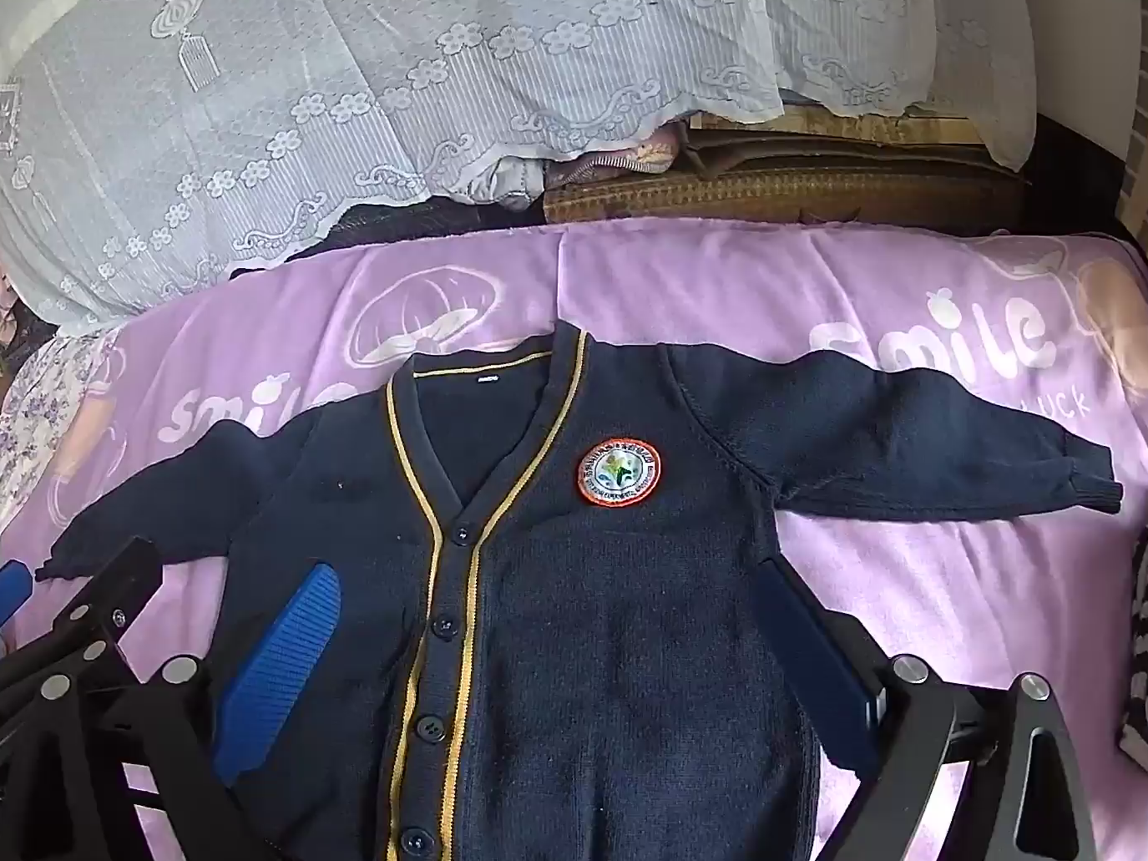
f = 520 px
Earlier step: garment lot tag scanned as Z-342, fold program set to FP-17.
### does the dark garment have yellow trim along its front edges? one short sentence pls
Yes, yellow trim runs along its front edges.

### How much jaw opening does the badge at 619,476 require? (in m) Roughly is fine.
0.05

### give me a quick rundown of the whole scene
A dark navy knit cardigan is laid out front side up on a purple cloth printed with white lettering. Black gripper parts with blue pads reach in from the bottom of the view. Behind it are a white lace-patterned cover and some brown woven material.

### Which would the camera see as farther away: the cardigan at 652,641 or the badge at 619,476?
badge

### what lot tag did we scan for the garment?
Lot tag Z-342

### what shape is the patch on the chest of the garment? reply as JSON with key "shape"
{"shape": "round"}

